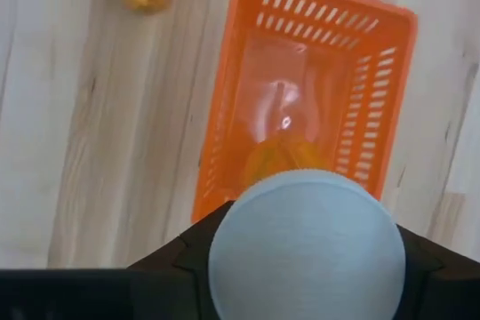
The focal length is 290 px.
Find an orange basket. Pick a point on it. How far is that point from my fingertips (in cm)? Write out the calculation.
Where the fingertips would meet: at (290, 210), depth ≈ 10.9 cm
Orange basket: at (313, 67), depth ≈ 21.6 cm
Ahead = object depth - fingertip depth = 21.6 - 10.9 = 10.7 cm
Right of the fingertips ≈ 2.8 cm
Down from the fingertips ≈ -9.0 cm
Distance = √(ahead² + right² + down²) = √(10.7² + 2.8² + (-9.0)²) = 14.3 cm
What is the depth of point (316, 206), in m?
0.06
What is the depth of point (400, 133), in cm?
24.0
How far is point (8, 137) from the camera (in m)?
0.20
